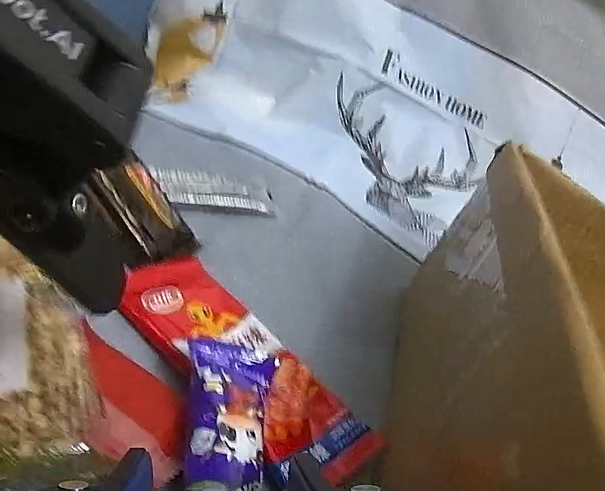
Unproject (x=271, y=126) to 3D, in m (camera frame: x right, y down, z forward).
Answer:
(-0.028, -0.117, 0.539)

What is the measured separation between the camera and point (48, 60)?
0.082 meters

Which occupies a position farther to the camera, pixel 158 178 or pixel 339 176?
pixel 339 176

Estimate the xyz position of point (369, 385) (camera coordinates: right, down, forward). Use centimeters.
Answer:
(3.6, 7.3, 28.8)

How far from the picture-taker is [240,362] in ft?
0.733

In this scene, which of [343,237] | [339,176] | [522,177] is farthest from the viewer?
[339,176]

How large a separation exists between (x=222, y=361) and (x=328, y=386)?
7.6cm

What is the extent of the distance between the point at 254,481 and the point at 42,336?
0.089 meters

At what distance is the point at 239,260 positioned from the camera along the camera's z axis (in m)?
0.325

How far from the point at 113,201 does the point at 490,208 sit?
0.645ft

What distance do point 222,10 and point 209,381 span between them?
1.351 ft

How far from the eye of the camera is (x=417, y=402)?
0.239 meters

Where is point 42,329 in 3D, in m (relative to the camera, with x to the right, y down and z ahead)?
(-0.089, 0.027, 0.175)

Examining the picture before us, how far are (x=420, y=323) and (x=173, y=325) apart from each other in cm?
13.8

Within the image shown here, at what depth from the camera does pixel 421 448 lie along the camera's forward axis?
0.682 ft

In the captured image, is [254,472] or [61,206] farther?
[254,472]

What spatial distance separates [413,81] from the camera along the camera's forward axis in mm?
561

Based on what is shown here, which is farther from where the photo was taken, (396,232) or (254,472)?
(396,232)

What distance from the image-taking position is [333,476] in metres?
0.218

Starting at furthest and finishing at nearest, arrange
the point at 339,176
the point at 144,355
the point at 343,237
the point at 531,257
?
the point at 339,176 > the point at 343,237 > the point at 144,355 > the point at 531,257

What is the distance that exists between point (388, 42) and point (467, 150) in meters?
0.138

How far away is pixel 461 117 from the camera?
22.39 inches

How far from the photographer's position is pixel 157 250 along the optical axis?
0.281m
